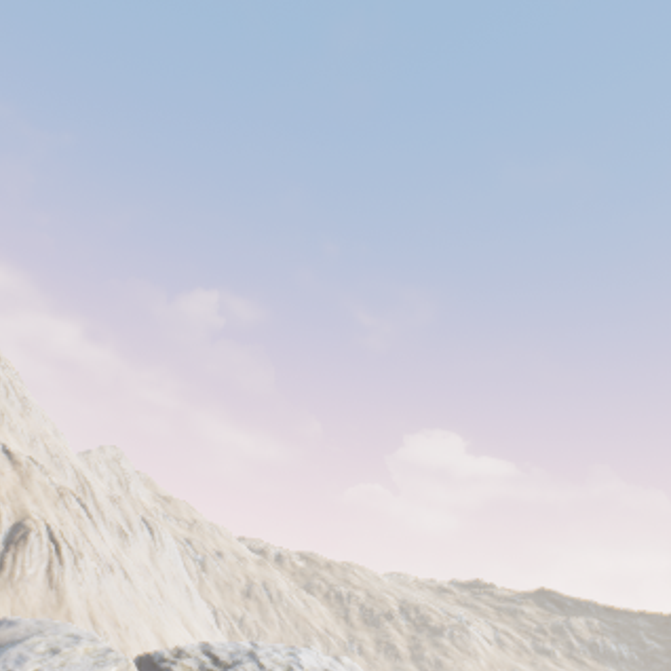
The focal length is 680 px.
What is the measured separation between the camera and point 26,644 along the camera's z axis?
107 ft

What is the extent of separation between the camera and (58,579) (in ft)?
188

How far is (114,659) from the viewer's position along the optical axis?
32641 mm

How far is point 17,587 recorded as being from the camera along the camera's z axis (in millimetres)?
53627

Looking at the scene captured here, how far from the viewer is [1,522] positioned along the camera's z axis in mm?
59113

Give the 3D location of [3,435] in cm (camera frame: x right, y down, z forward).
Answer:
(-3859, 1202, 7916)

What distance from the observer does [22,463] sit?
7175 cm

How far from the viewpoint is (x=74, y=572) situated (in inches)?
2358

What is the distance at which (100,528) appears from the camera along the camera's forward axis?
75481 millimetres

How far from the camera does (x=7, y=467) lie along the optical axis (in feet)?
229
